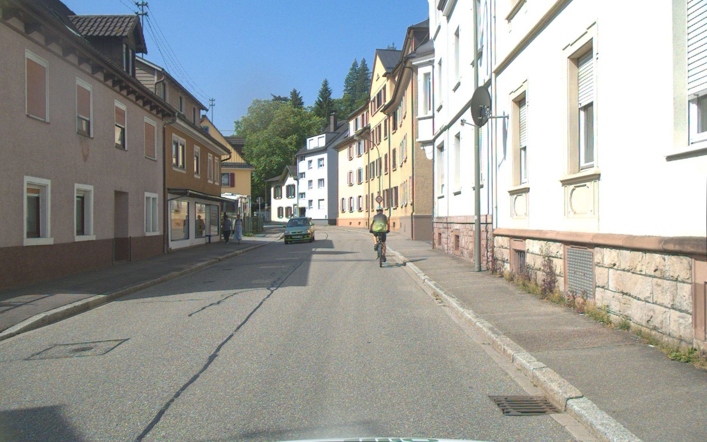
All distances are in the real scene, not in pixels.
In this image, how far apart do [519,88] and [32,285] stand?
36.7 feet

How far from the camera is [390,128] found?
4826 centimetres

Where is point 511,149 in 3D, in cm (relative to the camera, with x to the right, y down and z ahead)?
(325, -139, 1274)

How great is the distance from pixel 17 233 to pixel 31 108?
108 inches

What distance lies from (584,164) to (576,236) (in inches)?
41.7

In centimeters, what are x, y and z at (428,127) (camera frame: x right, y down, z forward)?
(293, -360, 2512)

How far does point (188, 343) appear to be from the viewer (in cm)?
734

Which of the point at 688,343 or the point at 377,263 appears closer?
the point at 688,343

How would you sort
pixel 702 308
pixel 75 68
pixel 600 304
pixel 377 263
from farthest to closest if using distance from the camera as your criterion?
pixel 377 263 > pixel 75 68 > pixel 600 304 > pixel 702 308

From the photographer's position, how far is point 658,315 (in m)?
6.35

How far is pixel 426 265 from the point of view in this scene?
1698 cm

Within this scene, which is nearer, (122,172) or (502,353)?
(502,353)

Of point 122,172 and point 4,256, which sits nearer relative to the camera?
point 4,256

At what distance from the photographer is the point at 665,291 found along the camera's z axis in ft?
20.5

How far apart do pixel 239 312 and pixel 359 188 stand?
54995 mm

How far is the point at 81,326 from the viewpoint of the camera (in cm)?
926

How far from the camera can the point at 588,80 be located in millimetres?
8962

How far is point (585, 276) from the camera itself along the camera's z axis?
869 centimetres

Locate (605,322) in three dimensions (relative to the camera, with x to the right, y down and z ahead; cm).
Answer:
(311, 127, 752)

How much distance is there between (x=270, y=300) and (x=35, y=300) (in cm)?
434

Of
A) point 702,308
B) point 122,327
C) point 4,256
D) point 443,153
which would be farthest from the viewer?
point 443,153

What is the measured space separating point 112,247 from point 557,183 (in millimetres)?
13650

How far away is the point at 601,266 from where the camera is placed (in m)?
8.07
